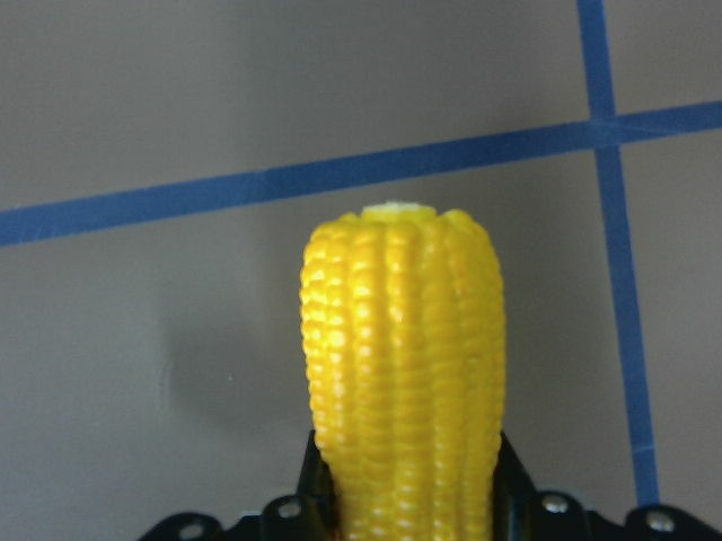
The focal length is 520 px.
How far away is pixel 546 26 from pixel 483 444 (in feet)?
0.439

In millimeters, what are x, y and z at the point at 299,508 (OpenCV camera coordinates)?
(-14, 51, 110)

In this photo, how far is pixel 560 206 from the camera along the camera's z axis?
7.00 inches

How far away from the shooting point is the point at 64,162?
0.147m

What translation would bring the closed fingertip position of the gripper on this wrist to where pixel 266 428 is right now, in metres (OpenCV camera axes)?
(-0.043, -0.008, 0.005)

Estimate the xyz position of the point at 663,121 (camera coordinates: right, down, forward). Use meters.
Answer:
(0.105, -0.052, 0.183)

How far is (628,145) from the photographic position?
181mm

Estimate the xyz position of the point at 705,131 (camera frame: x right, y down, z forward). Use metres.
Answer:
(0.122, -0.050, 0.186)

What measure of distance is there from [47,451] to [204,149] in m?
0.100

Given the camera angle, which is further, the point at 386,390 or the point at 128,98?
the point at 128,98

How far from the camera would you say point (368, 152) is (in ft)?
0.536

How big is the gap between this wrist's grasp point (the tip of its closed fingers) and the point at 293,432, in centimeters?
3.6

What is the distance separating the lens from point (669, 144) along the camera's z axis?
184mm

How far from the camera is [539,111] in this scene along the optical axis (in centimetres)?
17.3

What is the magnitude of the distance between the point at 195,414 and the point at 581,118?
6.24 inches

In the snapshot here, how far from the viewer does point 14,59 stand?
0.142 metres

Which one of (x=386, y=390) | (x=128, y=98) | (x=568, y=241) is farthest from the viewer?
(x=568, y=241)

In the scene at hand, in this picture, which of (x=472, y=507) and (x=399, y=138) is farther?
(x=399, y=138)

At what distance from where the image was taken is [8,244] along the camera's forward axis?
0.146 m

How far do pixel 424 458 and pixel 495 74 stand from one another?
4.75 inches

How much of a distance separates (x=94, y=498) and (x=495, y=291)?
0.439 feet

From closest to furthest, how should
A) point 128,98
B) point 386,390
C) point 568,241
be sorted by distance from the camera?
1. point 386,390
2. point 128,98
3. point 568,241

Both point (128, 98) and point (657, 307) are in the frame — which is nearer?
point (128, 98)

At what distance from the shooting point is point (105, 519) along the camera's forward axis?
158 millimetres

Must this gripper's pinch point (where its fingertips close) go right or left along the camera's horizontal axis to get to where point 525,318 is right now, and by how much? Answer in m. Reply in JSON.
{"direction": "right", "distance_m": 0.043}

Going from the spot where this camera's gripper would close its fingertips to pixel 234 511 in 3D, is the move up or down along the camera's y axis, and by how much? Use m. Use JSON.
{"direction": "down", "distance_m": 0.018}

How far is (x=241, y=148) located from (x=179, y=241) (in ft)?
0.110
